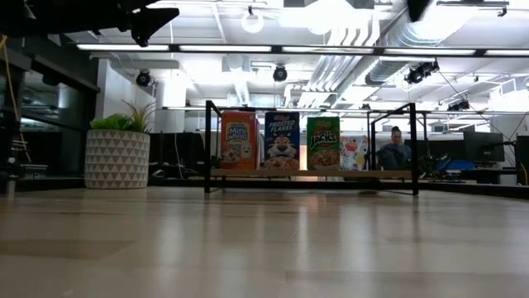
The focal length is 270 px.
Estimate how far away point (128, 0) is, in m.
0.406
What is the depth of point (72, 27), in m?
0.439
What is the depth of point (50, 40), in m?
0.431
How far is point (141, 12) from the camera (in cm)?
48.9
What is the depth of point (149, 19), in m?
0.488
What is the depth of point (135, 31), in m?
0.491
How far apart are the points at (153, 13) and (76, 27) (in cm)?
12.5
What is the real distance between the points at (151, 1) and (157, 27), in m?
0.070
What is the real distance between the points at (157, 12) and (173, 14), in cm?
3.0
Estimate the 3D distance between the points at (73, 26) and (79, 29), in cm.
1.0
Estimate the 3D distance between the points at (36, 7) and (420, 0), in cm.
54.0
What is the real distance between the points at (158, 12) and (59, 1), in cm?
14.4
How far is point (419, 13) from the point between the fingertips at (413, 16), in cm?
0.7
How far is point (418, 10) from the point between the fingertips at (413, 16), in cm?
0.9
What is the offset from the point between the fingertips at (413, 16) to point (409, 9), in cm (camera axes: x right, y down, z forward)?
-0.6, -0.7, -0.3
